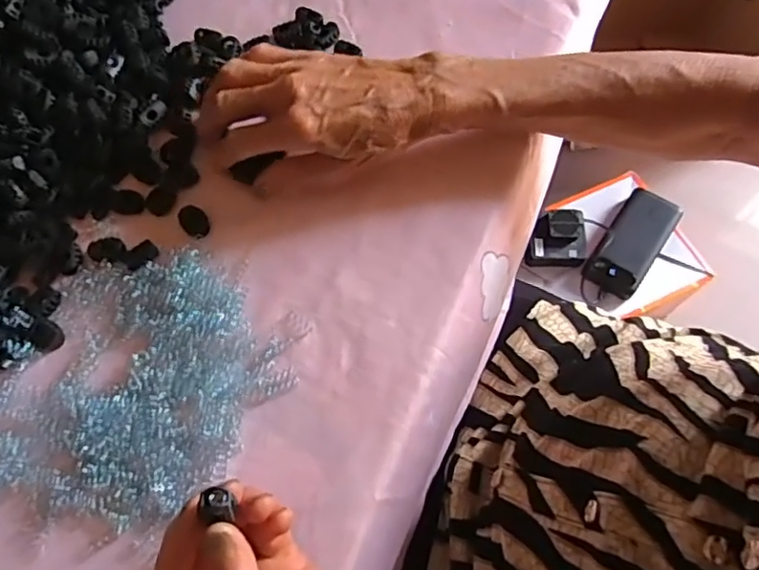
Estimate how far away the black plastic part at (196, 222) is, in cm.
39.0
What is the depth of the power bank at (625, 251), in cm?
79.0
